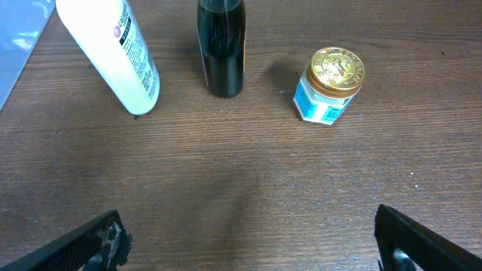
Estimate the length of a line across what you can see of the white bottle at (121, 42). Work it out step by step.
Physical span ≈ 3.5 cm
Edges: (91, 63), (139, 31)
Span in the image = √((139 − 91)² + (63 − 31)²) = 58 px
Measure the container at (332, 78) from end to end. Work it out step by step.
Physical span ≈ 6.0 cm
Edges: (307, 121), (349, 51)
Span in the image = √((349 − 307)² + (121 − 51)²) = 82 px
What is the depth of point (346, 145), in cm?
19.7
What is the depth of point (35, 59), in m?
0.238
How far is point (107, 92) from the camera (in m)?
0.221
